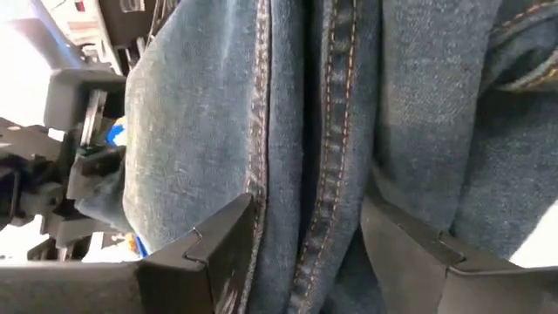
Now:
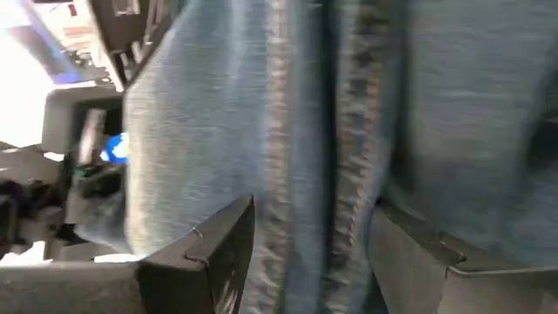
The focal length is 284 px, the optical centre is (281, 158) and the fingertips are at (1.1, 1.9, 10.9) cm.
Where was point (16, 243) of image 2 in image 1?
[16, 216]
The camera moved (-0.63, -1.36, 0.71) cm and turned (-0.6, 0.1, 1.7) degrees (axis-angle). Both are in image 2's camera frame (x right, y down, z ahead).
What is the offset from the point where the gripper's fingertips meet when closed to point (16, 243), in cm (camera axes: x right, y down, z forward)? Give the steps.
In image 1: (16, 216)
Lens distortion: small
With the camera's turn undone = (16, 216) rotated by (0.6, -0.1, -1.7) degrees = (17, 221)
Parallax in y = 221 − 243 = -22 px
Pixels from centre = 221 − 158 = 63 px
Depth = (focal length × move down − pixels from centre × move ahead) / parallax = (284 × (-1.36) − 63 × 0.71) / (-22) = (-386.24 − 44.73) / (-22) = -430.97 / (-22) = 19.6 cm
Right of the camera ≈ -18.5 cm
Down from the camera ≈ 6.0 cm
From the fingertips = (right, down, depth) − fingertips = (-18.5, 6.0, 19.6) − (1.1, 1.9, 10.9) = (-19.6, 4.1, 8.7) cm
Would the fingertips close on that exact spot? no
